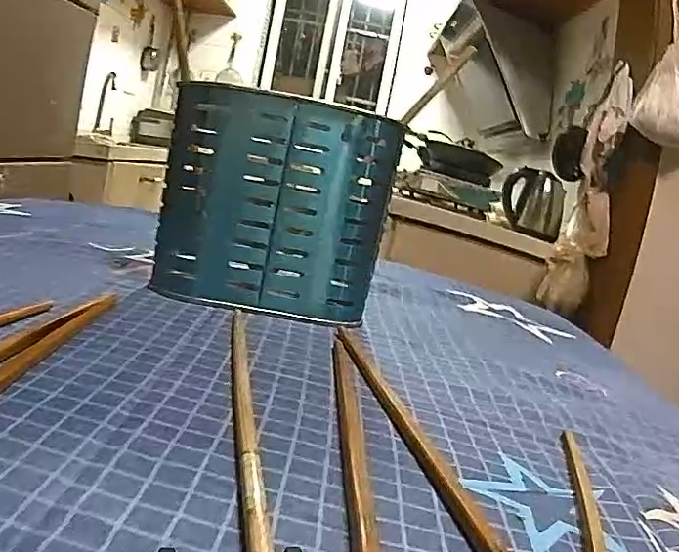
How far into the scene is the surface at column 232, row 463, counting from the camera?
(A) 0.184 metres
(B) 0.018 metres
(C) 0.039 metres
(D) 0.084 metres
A

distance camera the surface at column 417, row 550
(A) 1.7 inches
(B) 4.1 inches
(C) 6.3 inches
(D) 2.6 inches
C

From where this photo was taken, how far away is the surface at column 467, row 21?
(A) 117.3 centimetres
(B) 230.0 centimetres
B

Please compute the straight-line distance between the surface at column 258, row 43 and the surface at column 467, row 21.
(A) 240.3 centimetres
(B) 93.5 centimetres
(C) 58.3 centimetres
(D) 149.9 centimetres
D

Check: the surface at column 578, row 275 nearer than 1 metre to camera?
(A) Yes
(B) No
B

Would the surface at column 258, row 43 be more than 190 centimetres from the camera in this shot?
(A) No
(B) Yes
B

